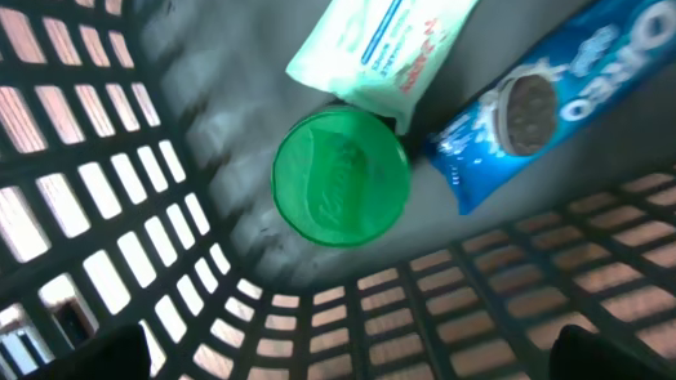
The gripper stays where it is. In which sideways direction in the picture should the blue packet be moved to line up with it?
Left.

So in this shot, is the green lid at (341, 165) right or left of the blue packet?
Left.

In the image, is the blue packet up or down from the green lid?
Up.

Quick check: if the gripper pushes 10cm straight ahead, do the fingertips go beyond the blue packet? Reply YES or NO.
NO.

